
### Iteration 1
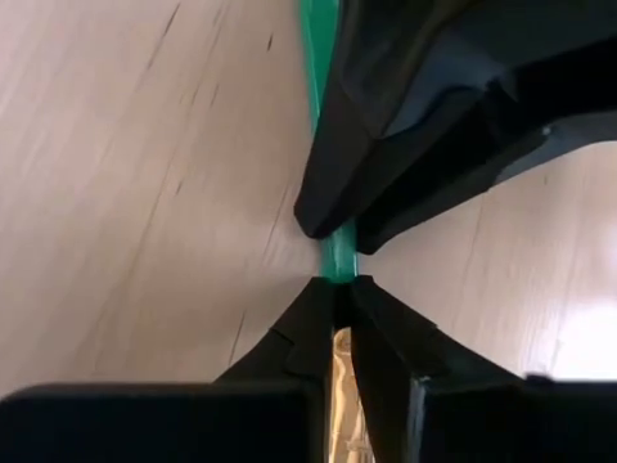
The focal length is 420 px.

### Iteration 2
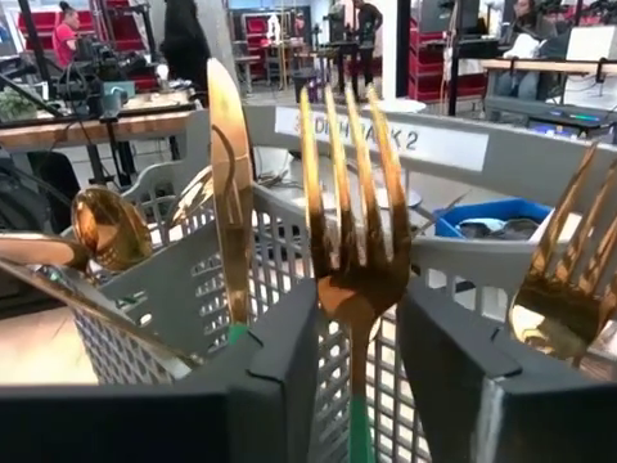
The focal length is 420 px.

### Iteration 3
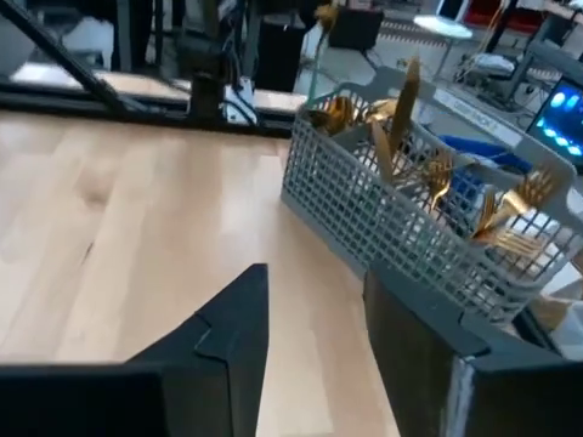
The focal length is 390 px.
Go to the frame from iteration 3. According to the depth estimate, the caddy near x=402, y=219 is 394mm from the camera.
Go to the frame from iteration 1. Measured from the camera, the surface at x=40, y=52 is 81mm away.
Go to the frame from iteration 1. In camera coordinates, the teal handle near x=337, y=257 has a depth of 106mm.
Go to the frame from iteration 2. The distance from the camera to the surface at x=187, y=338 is 258mm.
